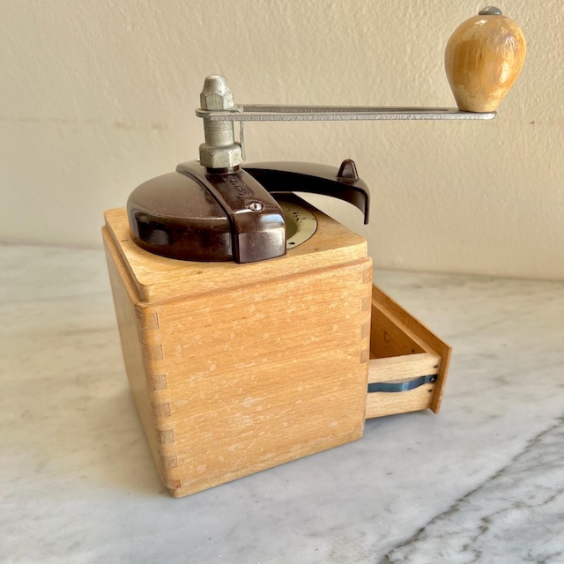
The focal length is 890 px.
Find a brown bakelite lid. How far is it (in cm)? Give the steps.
Pixel: (229, 208)
Endpoints: (130, 226), (365, 185)
Size in the image = √((365 - 130)² + (226 - 185)²) = 239 px
Actual size ≈ 10.4 cm
Distance = focal length × actual size / size in the image = 890 × 10.4 / 239 = 38.7 cm
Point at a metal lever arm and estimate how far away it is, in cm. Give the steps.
Pixel: (333, 115)
Endpoints: (196, 112), (494, 115)
Size in the image = √((494 - 196)² + (115 - 112)²) = 298 px
Actual size ≈ 13.6 cm
Distance = focal length × actual size / size in the image = 890 × 13.6 / 298 = 40.6 cm
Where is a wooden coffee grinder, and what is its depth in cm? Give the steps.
Pixel: (275, 290)
Endpoints: (159, 470), (490, 8)
Size in the image = √((490 - 159)² + (470 - 8)²) = 568 px
Actual size ≈ 25.6 cm
Distance = focal length × actual size / size in the image = 890 × 25.6 / 568 = 40.1 cm
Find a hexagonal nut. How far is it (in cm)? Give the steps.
Pixel: (220, 156)
Endpoints: (200, 156), (242, 157)
Size in the image = √((242 - 200)² + (157 - 156)²) = 42 px
Actual size ≈ 1.9 cm
Distance = focal length × actual size / size in the image = 890 × 1.9 / 42 = 40.3 cm
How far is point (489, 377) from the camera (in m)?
0.494
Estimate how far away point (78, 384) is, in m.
0.497
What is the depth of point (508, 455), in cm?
43.4
